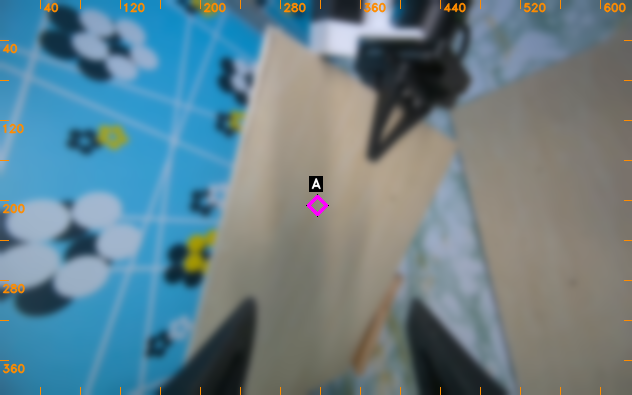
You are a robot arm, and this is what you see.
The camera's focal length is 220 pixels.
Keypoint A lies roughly 0.137 metres from the fingertips.
